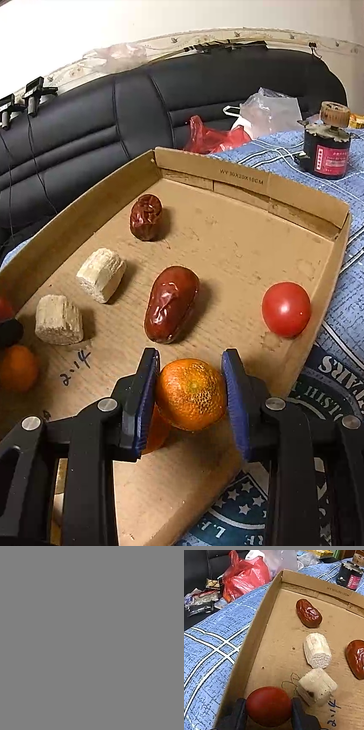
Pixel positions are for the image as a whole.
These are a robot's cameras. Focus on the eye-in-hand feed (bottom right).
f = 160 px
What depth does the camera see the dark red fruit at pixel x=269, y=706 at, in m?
I'd say 0.10 m.
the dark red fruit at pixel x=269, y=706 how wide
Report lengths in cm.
My estimate is 3 cm.
